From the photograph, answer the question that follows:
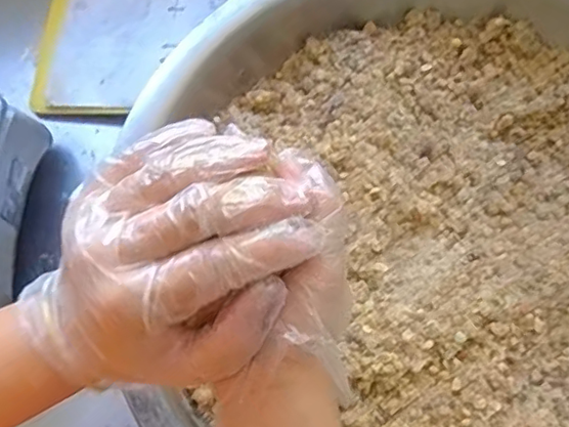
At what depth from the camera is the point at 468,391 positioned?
1.556 feet

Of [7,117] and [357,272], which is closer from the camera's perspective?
[357,272]

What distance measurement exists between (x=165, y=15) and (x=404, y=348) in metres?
0.499

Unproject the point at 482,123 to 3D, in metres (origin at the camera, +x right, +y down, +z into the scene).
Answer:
(0.205, -0.092, 0.610)

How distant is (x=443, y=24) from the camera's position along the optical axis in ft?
2.027

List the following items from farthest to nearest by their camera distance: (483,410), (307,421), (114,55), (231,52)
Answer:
(114,55) → (231,52) → (483,410) → (307,421)

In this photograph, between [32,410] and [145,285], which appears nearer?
[145,285]

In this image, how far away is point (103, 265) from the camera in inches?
10.42

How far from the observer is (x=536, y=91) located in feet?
1.992

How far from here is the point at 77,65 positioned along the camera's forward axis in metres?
0.737

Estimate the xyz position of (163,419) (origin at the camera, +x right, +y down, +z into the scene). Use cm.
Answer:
(-9.1, 15.6, 44.5)

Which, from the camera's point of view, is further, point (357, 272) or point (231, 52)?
point (231, 52)

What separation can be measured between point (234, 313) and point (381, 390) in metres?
0.240

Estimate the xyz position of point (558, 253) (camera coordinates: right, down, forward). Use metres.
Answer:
(0.261, 0.038, 0.554)

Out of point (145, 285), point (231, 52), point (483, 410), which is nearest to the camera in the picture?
point (145, 285)

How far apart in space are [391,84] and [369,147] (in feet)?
0.262

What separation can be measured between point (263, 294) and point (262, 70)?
1.270ft

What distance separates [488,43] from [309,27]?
7.31 inches

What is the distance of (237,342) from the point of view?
0.281 metres

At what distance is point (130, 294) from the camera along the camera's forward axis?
0.260 metres

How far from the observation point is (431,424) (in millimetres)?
461

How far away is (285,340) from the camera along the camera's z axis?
10.90 inches

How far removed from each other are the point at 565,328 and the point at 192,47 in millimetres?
424
